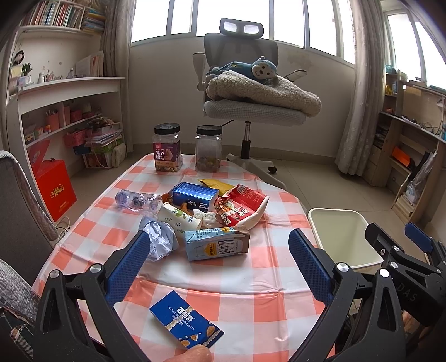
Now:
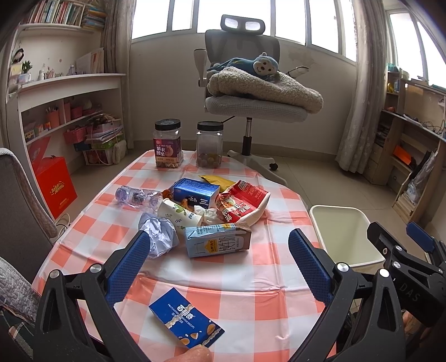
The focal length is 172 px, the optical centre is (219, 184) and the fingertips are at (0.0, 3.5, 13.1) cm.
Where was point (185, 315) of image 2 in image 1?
[185, 317]
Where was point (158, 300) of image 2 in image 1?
[158, 303]
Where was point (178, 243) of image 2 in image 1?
[178, 246]
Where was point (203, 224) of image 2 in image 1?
[202, 228]
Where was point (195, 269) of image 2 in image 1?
[195, 273]
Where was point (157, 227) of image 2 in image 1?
[157, 231]
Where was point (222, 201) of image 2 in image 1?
[221, 205]
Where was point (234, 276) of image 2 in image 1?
[233, 278]
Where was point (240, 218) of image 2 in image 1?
[238, 222]
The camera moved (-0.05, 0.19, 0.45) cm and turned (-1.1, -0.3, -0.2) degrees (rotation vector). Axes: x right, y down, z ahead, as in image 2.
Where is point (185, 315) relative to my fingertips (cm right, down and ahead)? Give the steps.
In image 1: (185, 317)
Lens distortion: too large to triangulate
Estimated depth ~ 18.9 cm
Right of the camera ~ -4.9 cm
Down from the camera ~ 18.7 cm
From the fingertips = (right, down, depth) - fingertips = (-4.9, 18.7, 18.9) - (0.0, 3.5, 13.1) = (-4.9, 15.2, 5.8) cm
Would closing now pinch that exact spot? no
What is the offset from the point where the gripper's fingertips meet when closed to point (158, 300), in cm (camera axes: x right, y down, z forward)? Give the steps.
In image 1: (158, 303)
Lens distortion: too large to triangulate
Estimated depth ~ 20.5 cm
Right of the camera ~ -9.3 cm
Down from the camera ~ 17.7 cm
From the fingertips = (right, down, depth) - fingertips = (-9.3, 17.7, 20.5) - (0.0, 3.5, 13.1) = (-9.3, 14.2, 7.4) cm
Would closing now pinch that exact spot? no
